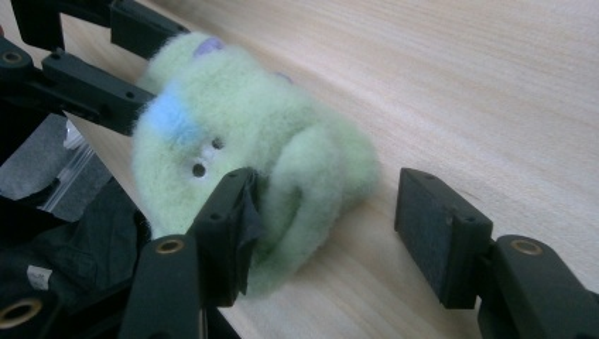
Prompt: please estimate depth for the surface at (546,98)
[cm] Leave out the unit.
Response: 10.7

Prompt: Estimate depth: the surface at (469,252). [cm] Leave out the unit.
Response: 6.5

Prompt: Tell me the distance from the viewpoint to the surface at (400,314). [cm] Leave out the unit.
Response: 10.2

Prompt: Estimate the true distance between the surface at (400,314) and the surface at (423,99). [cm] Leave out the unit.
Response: 8.1

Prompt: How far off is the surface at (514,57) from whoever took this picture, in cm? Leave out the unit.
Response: 11.5

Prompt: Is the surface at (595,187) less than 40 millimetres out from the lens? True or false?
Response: false

